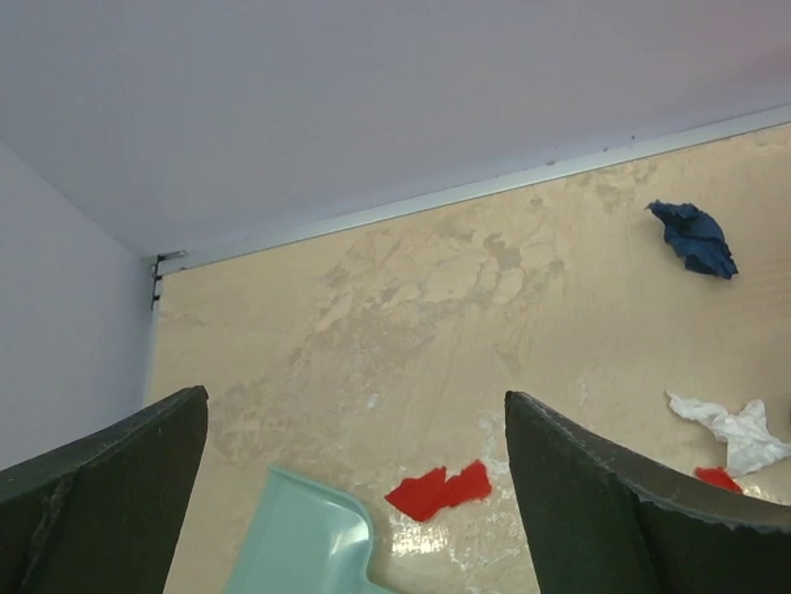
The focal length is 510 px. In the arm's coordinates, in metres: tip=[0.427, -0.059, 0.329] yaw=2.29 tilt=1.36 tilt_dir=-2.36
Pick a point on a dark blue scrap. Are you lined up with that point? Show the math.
Dark blue scrap: pixel (693, 234)
Spot straight below the gripper: (468, 529)
Gap right in the image ≈ 0.227 m
Gap up in the image ≈ 0.236 m
Image right, in the arm's axes = (cos(yaw), sin(yaw)) = (cos(2.29), sin(2.29)) = (-0.659, 0.752)
Image up, in the arm's axes = (-sin(yaw), cos(yaw)) = (-0.752, -0.659)
Move = gap right × image right + gap up × image up = 0.227 × (-0.659, 0.752) + 0.236 × (-0.752, -0.659) = (-0.327, 0.015) m
Target = tip + move = (0.427, -0.059) + (-0.327, 0.015) = (0.100, -0.044) m
Distance to move = √((-0.327)² + 0.015²) = 0.327 m
Lined up (within 0.02 m)? 0.327 ≥ 0.02, so no
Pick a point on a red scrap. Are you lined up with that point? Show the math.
Red scrap: pixel (420, 496)
Spot straight below the gripper: (468, 529)
Gap right in the image ≈ -0.037 m
Gap up in the image ≈ 0.027 m
Image right, in the arm's axes = (cos(yaw), sin(yaw)) = (cos(2.29), sin(2.29)) = (-0.659, 0.752)
Image up, in the arm's axes = (-sin(yaw), cos(yaw)) = (-0.752, -0.659)
Move = gap right × image right + gap up × image up = -0.037 × (-0.659, 0.752) + 0.027 × (-0.752, -0.659) = (0.004, -0.046) m
Target = tip + move = (0.427, -0.059) + (0.004, -0.046) = (0.431, -0.105) m
Distance to move = √(0.004² + (-0.046)²) = 0.046 m
Lined up (within 0.02 m)? 0.046 ≥ 0.02, so no
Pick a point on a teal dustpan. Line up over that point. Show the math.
Teal dustpan: pixel (299, 575)
Spot straight below the gripper: (468, 529)
Gap right in the image ≈ -0.145 m
Gap up in the image ≈ -0.032 m
Image right, in the arm's axes = (cos(yaw), sin(yaw)) = (cos(2.29), sin(2.29)) = (-0.659, 0.752)
Image up, in the arm's axes = (-sin(yaw), cos(yaw)) = (-0.752, -0.659)
Move = gap right × image right + gap up × image up = -0.145 × (-0.659, 0.752) + (-0.032) × (-0.752, -0.659) = (0.120, -0.088) m
Target = tip + move = (0.427, -0.059) + (0.120, -0.088) = (0.547, -0.147) m
Distance to move = √(0.120² + (-0.088)²) = 0.149 m
Lined up to begin with (within 0.02 m)? 0.149 ≥ 0.02, so no
